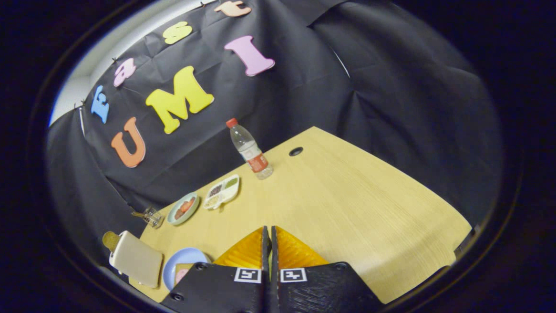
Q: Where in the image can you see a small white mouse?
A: small white mouse not visible
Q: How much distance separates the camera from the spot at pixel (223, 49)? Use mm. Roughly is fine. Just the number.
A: 593
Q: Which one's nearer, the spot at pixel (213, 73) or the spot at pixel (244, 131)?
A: spot at pixel (244, 131)
